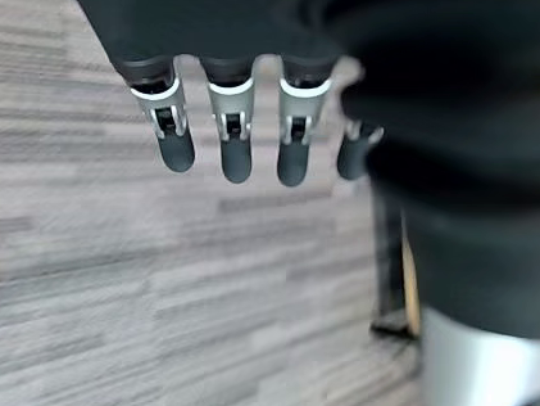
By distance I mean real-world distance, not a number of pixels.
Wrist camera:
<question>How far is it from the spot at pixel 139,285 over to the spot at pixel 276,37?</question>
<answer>approximately 0.625 m</answer>
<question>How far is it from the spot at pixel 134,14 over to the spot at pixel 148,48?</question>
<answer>approximately 0.009 m</answer>
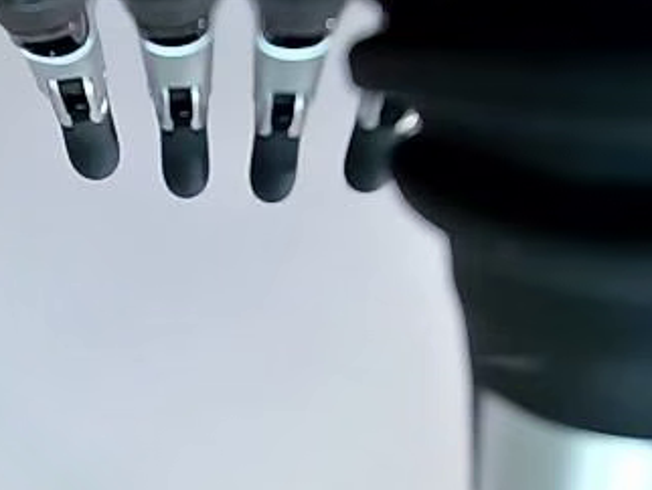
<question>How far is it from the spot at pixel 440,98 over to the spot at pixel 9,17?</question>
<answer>approximately 0.102 m</answer>
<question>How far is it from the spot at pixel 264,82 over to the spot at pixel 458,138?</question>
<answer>approximately 0.110 m</answer>
